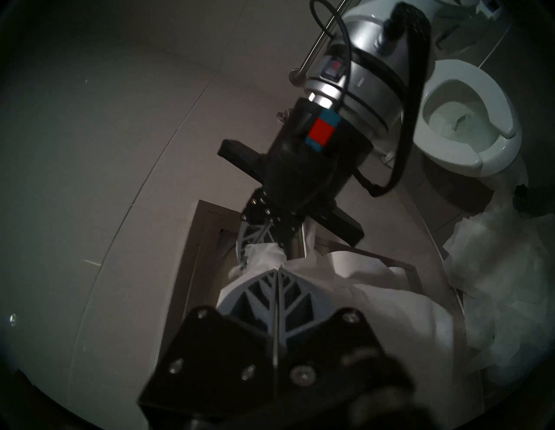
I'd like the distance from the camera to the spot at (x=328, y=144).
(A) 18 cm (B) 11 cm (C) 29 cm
(B)
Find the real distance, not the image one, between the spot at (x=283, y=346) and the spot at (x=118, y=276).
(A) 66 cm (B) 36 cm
(B)
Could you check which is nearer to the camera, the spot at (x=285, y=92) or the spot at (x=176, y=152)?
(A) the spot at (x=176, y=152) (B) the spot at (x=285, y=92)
(A)
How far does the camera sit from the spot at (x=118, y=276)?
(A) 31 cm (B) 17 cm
(A)
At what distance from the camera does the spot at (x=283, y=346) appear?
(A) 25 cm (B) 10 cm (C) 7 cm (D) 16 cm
(C)
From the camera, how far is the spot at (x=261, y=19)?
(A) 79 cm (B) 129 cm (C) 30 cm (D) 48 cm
(A)
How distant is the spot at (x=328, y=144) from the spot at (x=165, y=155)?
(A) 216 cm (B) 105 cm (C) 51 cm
(C)
